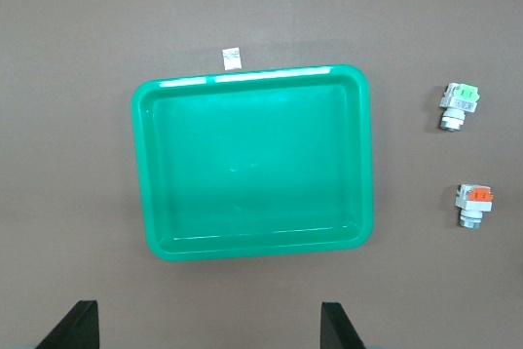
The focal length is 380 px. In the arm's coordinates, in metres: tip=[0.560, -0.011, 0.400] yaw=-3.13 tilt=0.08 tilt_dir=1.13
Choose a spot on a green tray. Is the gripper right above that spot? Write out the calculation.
Green tray: at (254, 159)
Spot straight below the gripper: (237, 166)
Gap right in the image: about 0.025 m
Gap up in the image: about 0.010 m
Image right, in the arm's axes = (cos(yaw), sin(yaw)) = (cos(-3.13), sin(-3.13)) = (-1.000, -0.012)
Image up, in the arm's axes = (-sin(yaw), cos(yaw)) = (0.012, -1.000)
Move = gap right * image right + gap up * image up = 0.025 * (-1.000, -0.012) + 0.010 * (0.012, -1.000) = (-0.025, -0.010) m
Target = tip + move = (0.560, -0.011) + (-0.025, -0.010) = (0.535, -0.021) m
Length of the move = sqrt((-0.025)^2 + (-0.010)^2) = 0.027 m
Lined up (within 0.02 m)? 0.027 >= 0.02, so no
